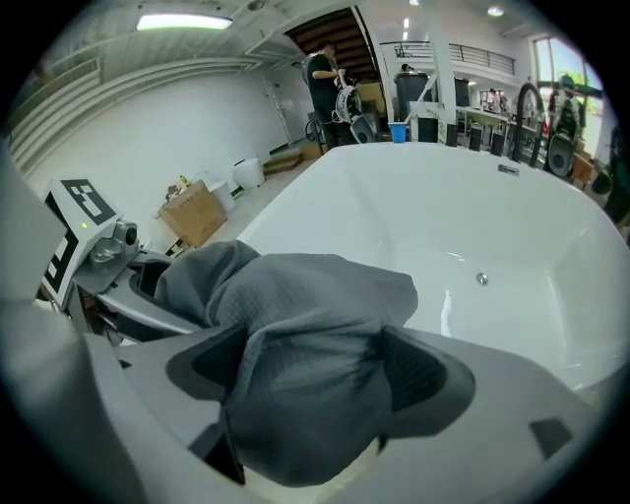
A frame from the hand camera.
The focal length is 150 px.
Q: Please compare the spot at (x=182, y=177) and the spot at (x=316, y=173) and say which is nearer to the camera. Tell me briefly.
A: The spot at (x=316, y=173), I think.
Q: I'm checking: the spot at (x=416, y=256) further than 100 cm from the camera? Return a boolean.
A: false
Q: Give me the depth of the spot at (x=445, y=246). Tell me briefly.
A: Roughly 53.7 cm from the viewpoint.
Q: Check whether the spot at (x=277, y=228) lies at a greater depth than the spot at (x=245, y=223). Return a boolean.
A: false
Q: Check whether the distance from the camera to the spot at (x=247, y=187) exceeds 500 cm. Return a boolean.
A: false
